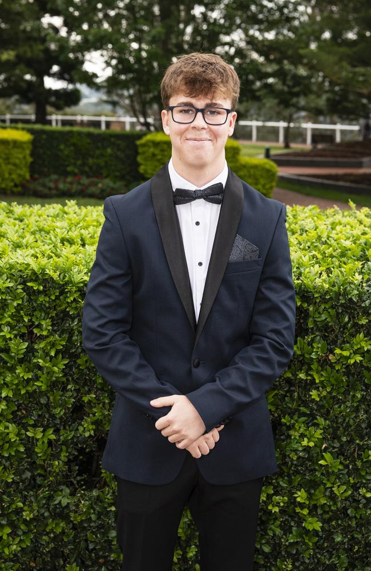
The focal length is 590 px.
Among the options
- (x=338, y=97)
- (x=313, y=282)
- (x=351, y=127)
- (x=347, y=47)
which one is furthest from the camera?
(x=351, y=127)

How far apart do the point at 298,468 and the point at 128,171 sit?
17.5 metres

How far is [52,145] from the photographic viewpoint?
63.2 feet

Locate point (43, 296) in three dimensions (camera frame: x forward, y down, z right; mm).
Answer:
(3051, 58, -737)

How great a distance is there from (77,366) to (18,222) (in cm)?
138

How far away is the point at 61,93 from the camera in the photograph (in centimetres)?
3222

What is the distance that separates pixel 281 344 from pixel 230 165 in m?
15.9

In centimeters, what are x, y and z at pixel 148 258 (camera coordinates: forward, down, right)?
(245, -11, -15)

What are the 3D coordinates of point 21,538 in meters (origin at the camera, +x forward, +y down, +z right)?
(3.31, 1.42, -0.92)

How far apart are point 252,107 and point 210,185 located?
53.1 metres

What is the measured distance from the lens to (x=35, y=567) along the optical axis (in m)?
3.41

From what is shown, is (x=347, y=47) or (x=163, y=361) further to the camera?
(x=347, y=47)

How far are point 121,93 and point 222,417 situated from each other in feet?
73.5

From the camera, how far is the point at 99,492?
10.9 ft

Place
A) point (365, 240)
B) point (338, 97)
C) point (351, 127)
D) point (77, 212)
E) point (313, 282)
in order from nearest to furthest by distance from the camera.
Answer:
point (313, 282) → point (365, 240) → point (77, 212) → point (338, 97) → point (351, 127)

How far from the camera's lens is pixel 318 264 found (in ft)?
10.7

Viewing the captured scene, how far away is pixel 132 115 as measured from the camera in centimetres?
5278

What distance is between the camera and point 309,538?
10.6ft

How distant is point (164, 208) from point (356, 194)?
1921cm

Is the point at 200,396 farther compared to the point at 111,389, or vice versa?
the point at 111,389

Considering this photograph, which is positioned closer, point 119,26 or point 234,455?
point 234,455

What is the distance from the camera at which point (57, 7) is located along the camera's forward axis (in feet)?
66.2

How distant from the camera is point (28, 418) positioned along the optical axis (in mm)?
3168
